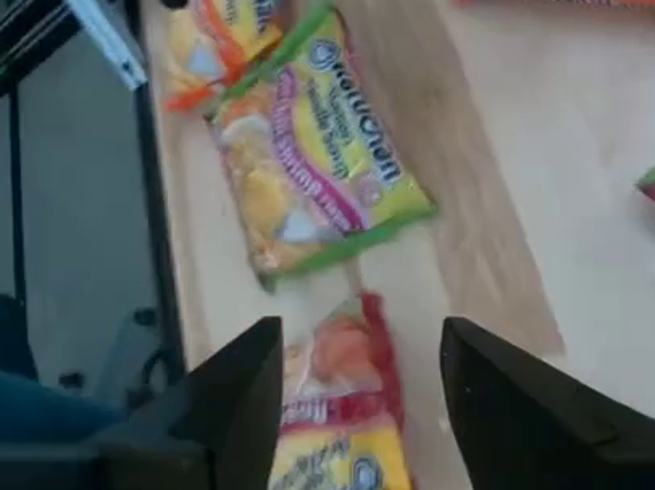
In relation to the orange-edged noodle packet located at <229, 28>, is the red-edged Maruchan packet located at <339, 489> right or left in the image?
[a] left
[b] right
b
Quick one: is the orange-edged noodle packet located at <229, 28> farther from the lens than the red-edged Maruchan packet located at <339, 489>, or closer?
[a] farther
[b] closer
a
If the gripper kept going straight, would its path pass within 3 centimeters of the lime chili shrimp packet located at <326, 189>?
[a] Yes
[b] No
a
